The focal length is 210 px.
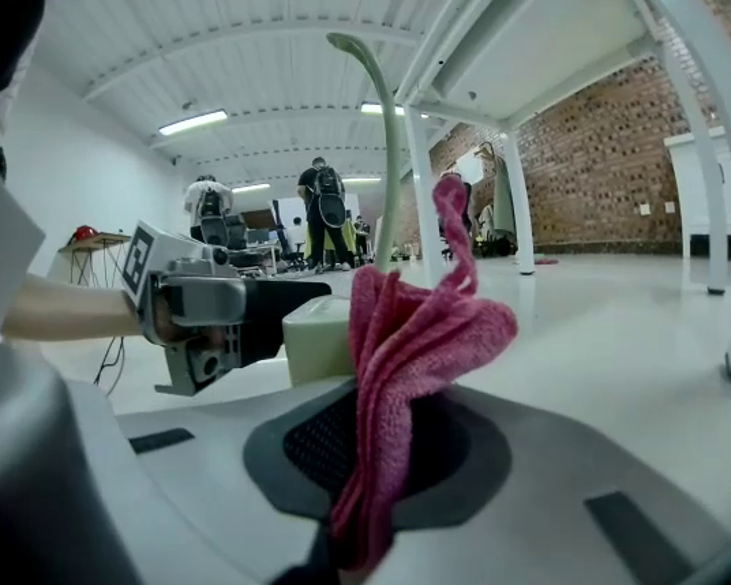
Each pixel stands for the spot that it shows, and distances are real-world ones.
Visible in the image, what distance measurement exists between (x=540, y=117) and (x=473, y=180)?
1.174 metres

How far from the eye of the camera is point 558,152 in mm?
1375

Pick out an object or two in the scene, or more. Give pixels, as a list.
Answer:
- cloth (401, 348)
- holder (318, 333)

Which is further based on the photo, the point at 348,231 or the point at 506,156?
the point at 348,231

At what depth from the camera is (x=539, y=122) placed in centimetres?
143.2

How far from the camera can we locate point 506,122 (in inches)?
24.41

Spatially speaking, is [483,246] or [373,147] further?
[373,147]

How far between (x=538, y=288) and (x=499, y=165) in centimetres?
229.3

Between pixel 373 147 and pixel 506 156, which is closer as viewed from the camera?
pixel 506 156

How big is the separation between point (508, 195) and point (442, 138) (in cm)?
234.7

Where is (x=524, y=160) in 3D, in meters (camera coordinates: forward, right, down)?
(1.829, 1.960, -1.618)

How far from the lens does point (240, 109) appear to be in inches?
95.46

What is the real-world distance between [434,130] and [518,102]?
401.7 centimetres

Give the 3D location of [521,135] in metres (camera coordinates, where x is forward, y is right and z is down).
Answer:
(1.729, 1.931, -1.933)

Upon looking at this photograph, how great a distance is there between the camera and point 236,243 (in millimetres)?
3139

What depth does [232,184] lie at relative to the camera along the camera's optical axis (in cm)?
528.5

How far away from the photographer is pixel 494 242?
7.210 ft

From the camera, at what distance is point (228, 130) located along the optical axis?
284.3 centimetres
